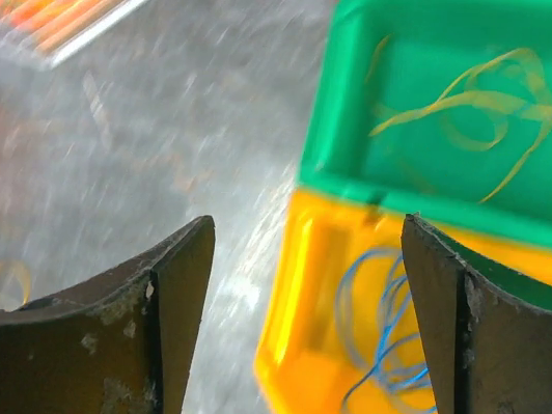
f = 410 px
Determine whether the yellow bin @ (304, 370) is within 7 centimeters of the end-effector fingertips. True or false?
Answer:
False.
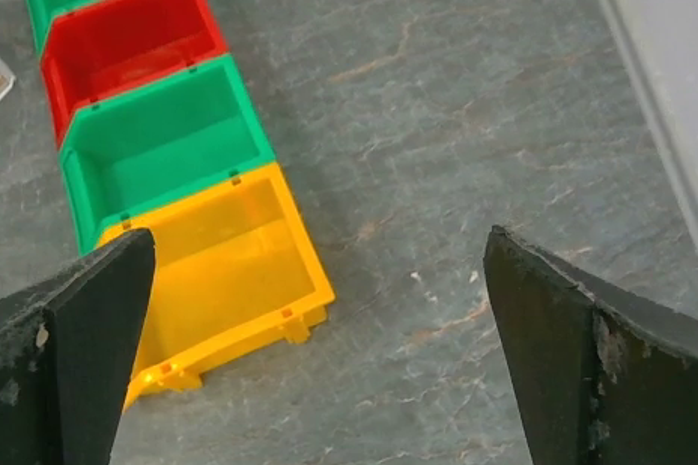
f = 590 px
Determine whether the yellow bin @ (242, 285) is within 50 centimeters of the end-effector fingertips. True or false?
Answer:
True.
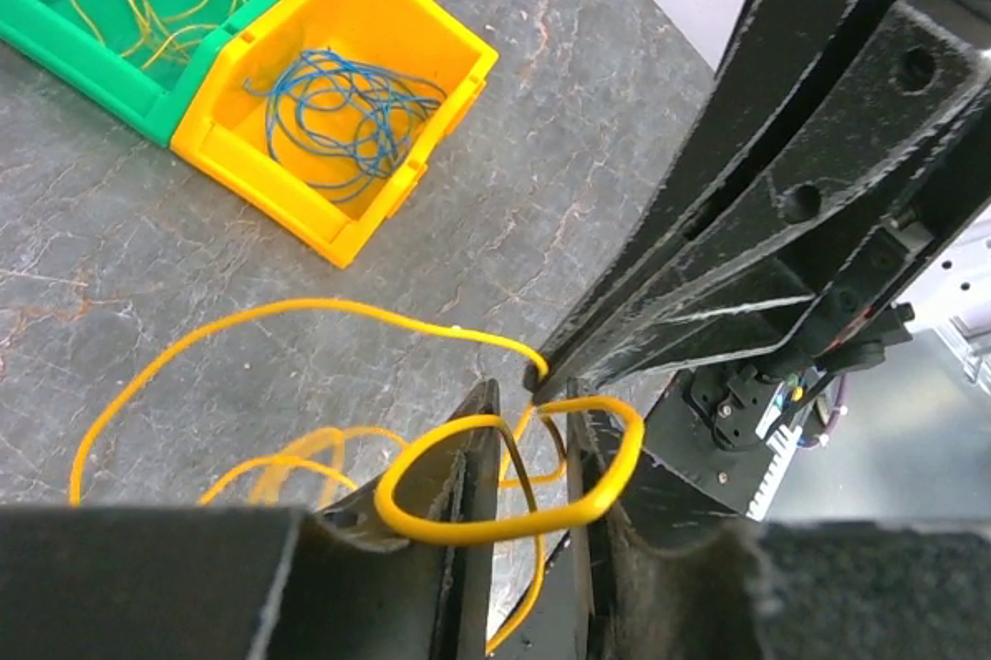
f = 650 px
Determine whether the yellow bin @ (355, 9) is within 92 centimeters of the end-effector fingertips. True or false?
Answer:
True.
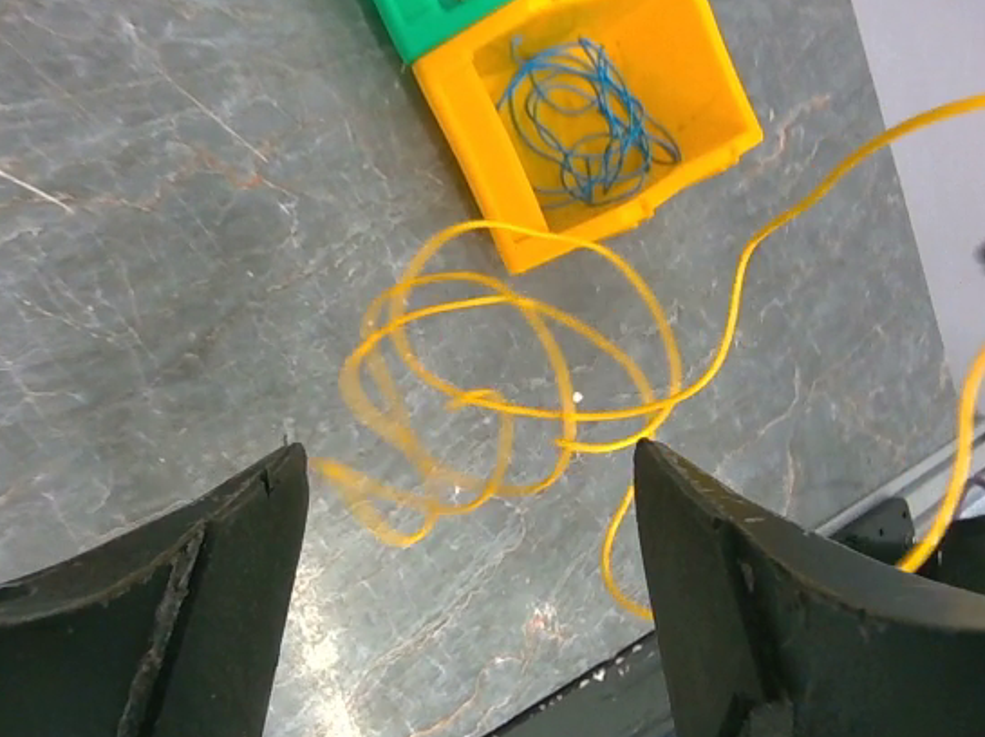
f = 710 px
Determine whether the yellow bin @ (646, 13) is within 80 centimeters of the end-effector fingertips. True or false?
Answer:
True.
